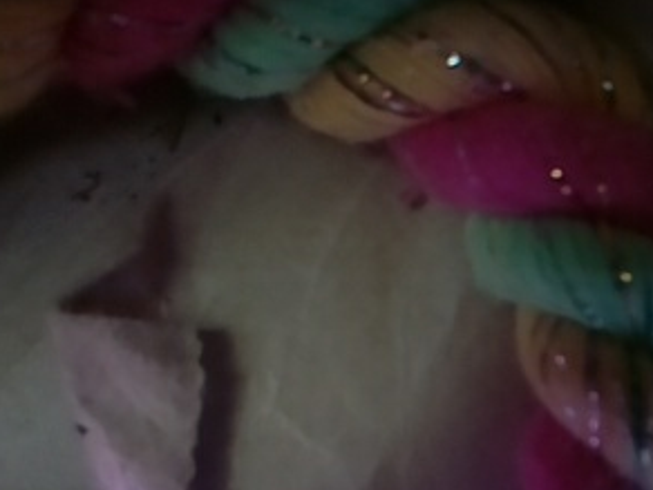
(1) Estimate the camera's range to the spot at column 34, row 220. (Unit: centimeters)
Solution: 7.9 centimeters
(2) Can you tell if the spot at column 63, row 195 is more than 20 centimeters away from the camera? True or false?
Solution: false
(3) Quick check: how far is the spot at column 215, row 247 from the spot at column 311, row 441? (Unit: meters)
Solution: 0.022 meters
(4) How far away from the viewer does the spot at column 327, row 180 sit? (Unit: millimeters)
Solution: 78 millimeters
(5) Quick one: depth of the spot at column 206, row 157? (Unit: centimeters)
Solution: 7.9 centimeters
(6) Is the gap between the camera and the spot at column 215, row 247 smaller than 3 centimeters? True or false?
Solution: false
